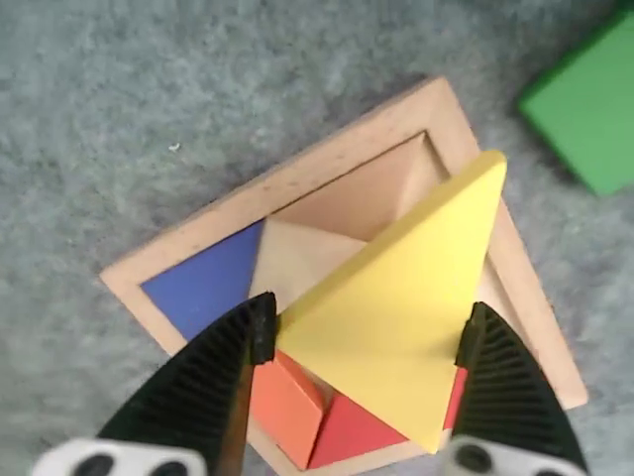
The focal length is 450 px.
Query: Let me know the depth of the wooden tray @ (327,166). Round it. Tell me briefly.
Result: Its depth is about 5 inches.
Query: Let me know the depth of the surface at (174,454). Round it. Tell me briefly.
Result: Its depth is about 3 inches.
Query: Let me know the depth of the surface at (48,186). Round it. Tell me briefly.
Result: Its depth is about 6 inches.
Query: Let me know the depth of the surface at (246,265). Round it. Tell me briefly.
Result: Its depth is about 6 inches.
